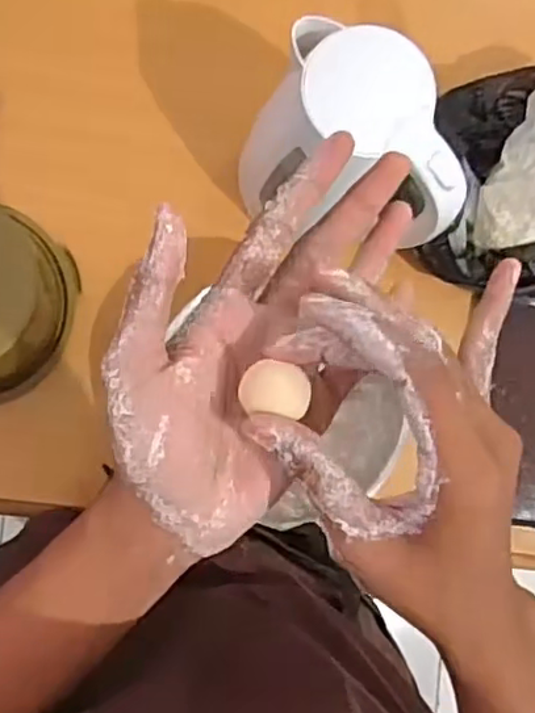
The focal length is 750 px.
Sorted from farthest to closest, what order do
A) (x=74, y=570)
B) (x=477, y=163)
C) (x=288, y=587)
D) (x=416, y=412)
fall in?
1. (x=477, y=163)
2. (x=288, y=587)
3. (x=74, y=570)
4. (x=416, y=412)

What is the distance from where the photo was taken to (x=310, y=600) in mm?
438

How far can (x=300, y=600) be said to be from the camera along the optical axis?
437 millimetres

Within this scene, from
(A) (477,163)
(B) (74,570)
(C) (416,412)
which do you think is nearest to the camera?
(C) (416,412)

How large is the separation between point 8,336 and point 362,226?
41.4 centimetres

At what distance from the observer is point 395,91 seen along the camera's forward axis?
1.956 feet

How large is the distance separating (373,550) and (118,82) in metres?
0.644

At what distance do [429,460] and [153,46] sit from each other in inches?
25.46

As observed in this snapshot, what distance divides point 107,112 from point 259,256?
543 millimetres

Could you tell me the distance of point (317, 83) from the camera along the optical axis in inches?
23.40

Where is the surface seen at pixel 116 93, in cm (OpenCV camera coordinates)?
(-15.9, -27.3, 79.0)

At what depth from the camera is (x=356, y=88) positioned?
0.596m

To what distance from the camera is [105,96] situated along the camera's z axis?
2.587ft

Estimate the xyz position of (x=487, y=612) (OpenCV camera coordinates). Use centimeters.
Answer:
(9.2, 10.8, 31.4)

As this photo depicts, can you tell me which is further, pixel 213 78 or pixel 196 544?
pixel 213 78

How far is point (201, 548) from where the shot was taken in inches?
12.46

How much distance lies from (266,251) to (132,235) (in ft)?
1.739

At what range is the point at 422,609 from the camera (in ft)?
0.979

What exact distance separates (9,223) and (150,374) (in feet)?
1.351

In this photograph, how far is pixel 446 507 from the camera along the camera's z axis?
0.277 m

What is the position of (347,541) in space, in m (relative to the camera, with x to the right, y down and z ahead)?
(0.031, 0.073, 0.293)

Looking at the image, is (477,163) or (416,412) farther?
(477,163)

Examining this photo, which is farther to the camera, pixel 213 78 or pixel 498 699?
pixel 213 78
